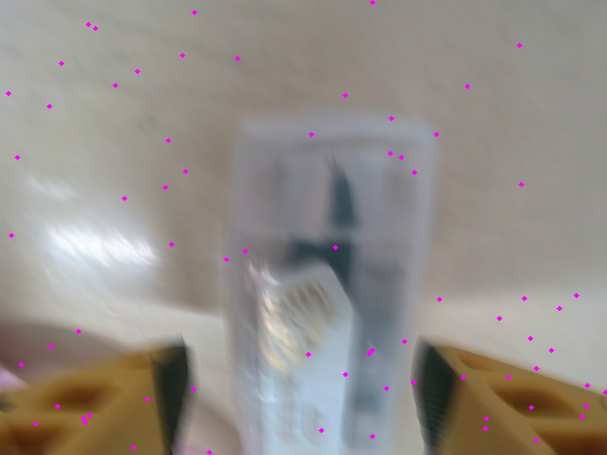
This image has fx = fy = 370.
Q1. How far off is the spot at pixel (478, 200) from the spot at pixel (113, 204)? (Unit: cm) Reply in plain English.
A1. I'd say 9 cm.

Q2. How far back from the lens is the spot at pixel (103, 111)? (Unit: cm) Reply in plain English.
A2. Maybe 8 cm.

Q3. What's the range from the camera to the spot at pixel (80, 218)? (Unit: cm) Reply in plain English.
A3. 9 cm, roughly.

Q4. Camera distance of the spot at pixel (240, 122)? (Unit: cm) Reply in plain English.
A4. The depth is 8 cm.

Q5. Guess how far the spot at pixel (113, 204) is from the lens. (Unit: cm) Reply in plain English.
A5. 9 cm or so.

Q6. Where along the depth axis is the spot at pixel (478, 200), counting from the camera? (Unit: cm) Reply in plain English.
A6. It's roughly 9 cm from the lens.

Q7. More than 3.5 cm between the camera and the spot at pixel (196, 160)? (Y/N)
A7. Y

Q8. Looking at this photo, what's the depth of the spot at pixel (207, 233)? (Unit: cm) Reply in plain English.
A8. About 9 cm from the camera.

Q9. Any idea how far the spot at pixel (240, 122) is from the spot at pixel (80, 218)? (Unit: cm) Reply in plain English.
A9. I'd say 5 cm.

